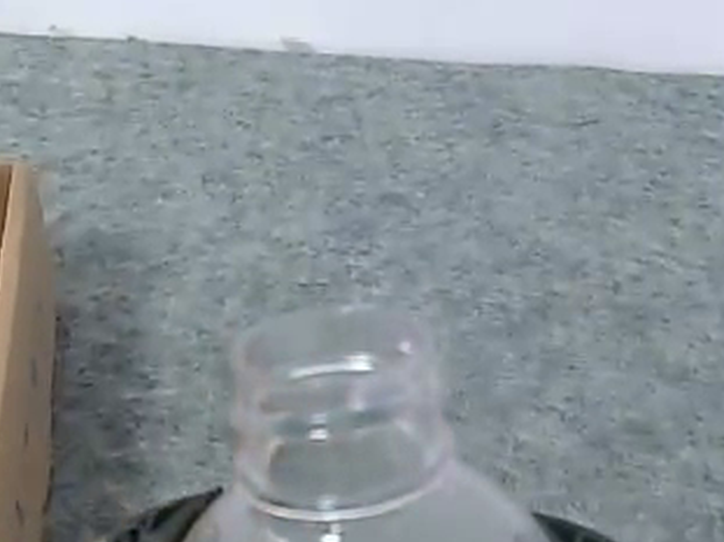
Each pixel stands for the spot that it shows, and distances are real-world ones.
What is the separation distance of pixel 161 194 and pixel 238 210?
2.7 cm

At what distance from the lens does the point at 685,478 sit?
0.28 meters

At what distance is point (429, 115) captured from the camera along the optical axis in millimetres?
378

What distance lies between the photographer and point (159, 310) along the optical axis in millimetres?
315

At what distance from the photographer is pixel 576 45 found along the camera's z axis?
0.40 metres

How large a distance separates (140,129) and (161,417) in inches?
4.93

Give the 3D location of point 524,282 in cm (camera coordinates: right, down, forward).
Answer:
(5.0, 0.4, 32.3)

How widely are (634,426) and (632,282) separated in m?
0.05

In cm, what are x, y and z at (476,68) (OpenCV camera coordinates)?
(4.3, -7.6, 39.8)

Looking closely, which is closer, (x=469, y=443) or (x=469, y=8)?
(x=469, y=443)

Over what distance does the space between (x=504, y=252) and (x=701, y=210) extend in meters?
0.07

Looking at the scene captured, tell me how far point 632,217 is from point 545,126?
5.2 centimetres

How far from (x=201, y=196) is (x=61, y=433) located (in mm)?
99

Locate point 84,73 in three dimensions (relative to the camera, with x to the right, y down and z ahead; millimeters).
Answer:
(-103, -73, 396)

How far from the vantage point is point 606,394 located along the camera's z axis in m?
0.29

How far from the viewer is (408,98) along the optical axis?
384 millimetres

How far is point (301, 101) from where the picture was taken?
15.14 inches

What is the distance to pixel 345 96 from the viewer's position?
15.18 inches

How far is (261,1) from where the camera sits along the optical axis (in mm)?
397

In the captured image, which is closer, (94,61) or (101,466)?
(101,466)

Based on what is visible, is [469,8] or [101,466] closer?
[101,466]
